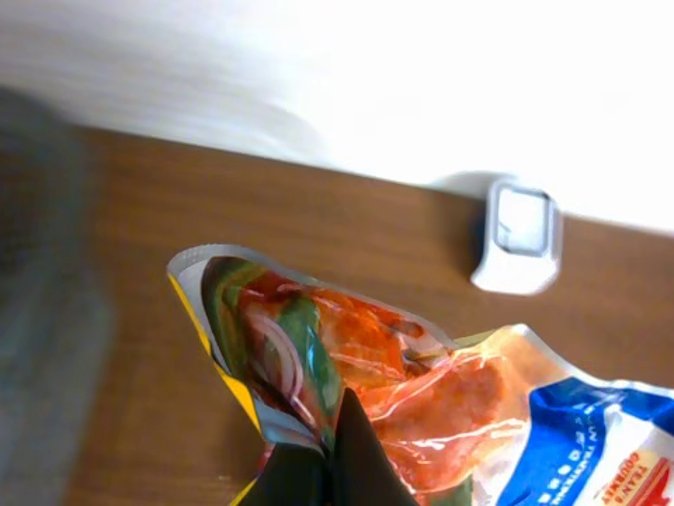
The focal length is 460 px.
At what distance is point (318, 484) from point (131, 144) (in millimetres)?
617

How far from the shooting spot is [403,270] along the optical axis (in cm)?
59.5

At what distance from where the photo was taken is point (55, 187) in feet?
1.790

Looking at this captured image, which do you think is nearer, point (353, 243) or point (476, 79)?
point (476, 79)

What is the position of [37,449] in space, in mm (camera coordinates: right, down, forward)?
(-282, 184, 421)

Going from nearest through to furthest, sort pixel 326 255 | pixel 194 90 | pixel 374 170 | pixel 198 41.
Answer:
pixel 198 41, pixel 194 90, pixel 326 255, pixel 374 170

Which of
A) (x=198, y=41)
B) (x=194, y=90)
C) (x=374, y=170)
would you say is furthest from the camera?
(x=374, y=170)

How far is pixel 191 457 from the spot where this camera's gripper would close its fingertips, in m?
0.427

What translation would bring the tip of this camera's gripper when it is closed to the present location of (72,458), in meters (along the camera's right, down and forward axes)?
(-0.255, 0.166, 0.340)

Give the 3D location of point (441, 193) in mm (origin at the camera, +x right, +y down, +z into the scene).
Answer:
(150, -86, 659)

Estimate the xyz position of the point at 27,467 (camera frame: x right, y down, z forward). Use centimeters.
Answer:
(-28.6, 19.8, 41.3)

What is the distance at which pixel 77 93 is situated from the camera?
0.547m

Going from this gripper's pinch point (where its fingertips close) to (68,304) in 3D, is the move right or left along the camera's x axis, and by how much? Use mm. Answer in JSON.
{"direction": "left", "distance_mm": 275}

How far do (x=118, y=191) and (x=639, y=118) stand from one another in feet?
1.999

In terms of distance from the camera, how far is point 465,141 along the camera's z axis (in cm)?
55.8

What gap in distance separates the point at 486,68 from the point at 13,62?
52.3 cm

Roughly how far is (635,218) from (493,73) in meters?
0.372

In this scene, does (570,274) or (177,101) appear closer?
(177,101)

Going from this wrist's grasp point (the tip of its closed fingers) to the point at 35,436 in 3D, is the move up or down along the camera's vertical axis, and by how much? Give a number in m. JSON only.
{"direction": "down", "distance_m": 0.139}

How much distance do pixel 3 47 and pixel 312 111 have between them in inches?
13.64

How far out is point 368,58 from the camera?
0.463 meters

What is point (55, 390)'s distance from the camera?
1.453 feet

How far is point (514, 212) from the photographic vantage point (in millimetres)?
567

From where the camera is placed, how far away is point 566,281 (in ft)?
2.098

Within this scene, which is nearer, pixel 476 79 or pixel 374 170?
pixel 476 79

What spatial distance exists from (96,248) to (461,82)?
44.9cm

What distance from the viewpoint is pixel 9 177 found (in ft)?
1.763
